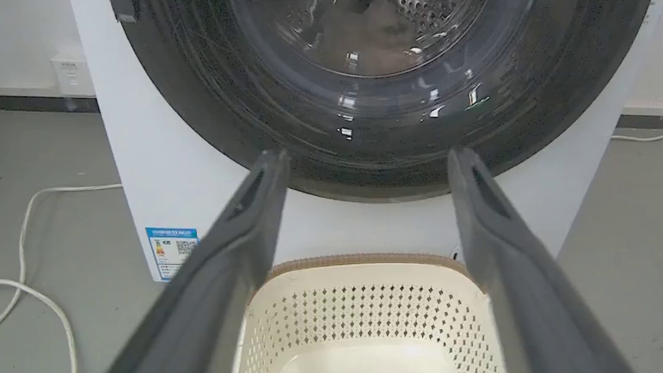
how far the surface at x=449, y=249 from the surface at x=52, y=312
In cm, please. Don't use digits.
sixty centimetres

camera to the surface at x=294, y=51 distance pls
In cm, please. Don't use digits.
forty-seven centimetres

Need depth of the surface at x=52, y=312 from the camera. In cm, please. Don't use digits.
sixty-eight centimetres

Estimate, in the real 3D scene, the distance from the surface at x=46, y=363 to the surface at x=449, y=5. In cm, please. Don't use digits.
sixty-nine centimetres

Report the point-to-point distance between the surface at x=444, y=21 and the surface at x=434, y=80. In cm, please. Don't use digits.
seven centimetres

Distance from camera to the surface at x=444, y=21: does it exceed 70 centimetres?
no

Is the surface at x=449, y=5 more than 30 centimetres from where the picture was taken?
yes

